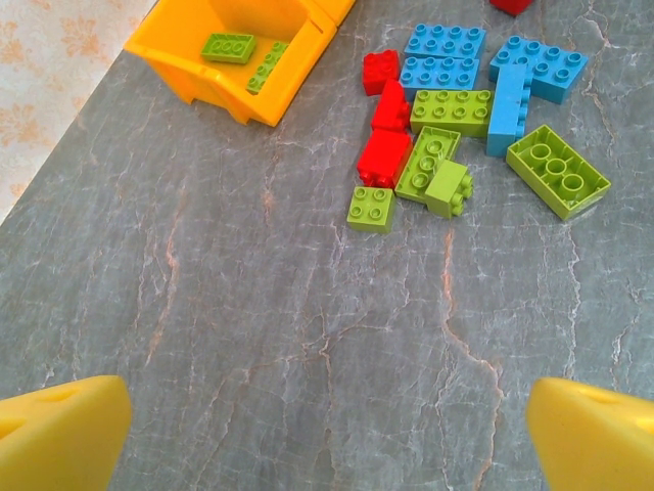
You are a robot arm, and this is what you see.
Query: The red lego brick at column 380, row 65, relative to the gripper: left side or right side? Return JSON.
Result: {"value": "right"}
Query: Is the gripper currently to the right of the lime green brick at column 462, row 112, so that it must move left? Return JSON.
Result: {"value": false}
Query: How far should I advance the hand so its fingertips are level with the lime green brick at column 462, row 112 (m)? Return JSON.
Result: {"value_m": 0.270}
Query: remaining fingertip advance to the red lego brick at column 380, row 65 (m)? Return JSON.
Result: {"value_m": 0.329}
